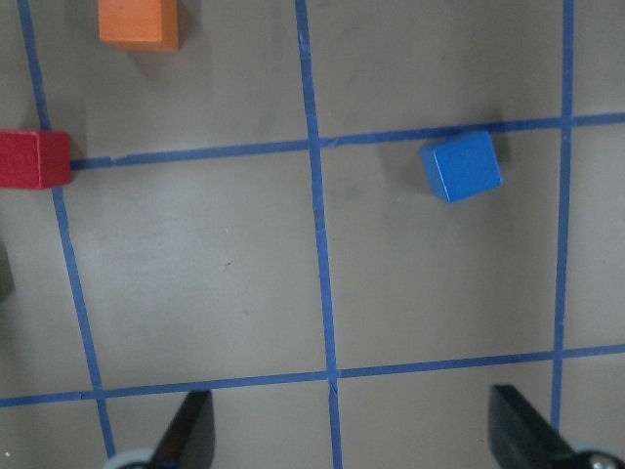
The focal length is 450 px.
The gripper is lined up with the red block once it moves 248 millimeters to the left and 103 millimeters up.
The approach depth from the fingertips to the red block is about 228 millimeters.
